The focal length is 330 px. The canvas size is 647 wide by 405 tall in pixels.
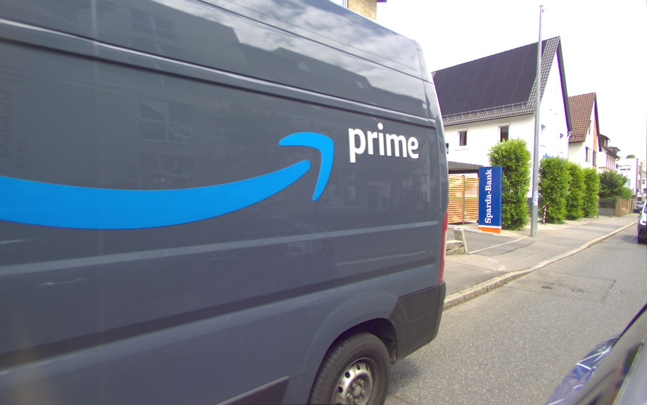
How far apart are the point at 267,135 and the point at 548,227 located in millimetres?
17346

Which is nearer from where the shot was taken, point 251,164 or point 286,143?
point 251,164

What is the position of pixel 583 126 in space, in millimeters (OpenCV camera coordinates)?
(26931, -7067, 34107)

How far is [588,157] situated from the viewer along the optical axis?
3403 centimetres

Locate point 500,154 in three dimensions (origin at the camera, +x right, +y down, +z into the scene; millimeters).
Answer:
(7525, -1782, 13903)

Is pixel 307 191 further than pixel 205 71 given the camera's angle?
Yes

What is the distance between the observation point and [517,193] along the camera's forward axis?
1368cm

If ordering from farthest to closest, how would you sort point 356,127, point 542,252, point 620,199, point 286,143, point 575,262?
point 620,199, point 542,252, point 575,262, point 356,127, point 286,143

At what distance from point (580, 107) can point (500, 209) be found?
33.0 m

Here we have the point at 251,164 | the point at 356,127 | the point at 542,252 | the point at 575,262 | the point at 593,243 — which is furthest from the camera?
the point at 593,243

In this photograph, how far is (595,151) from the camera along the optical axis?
120ft

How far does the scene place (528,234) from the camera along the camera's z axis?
490 inches

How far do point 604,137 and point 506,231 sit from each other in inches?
1868

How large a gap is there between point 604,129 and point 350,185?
4958cm

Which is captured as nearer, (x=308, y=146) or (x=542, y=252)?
(x=308, y=146)

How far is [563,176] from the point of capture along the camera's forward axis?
1822 centimetres

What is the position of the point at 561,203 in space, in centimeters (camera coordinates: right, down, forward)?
(1326, 23, 1831)

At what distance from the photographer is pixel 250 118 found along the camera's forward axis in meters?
1.45

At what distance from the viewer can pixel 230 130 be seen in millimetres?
1381

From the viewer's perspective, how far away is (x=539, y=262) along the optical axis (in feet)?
25.7

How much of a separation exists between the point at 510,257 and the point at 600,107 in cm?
4057

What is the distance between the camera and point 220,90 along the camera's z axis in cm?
137

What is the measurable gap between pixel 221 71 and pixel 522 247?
35.9ft
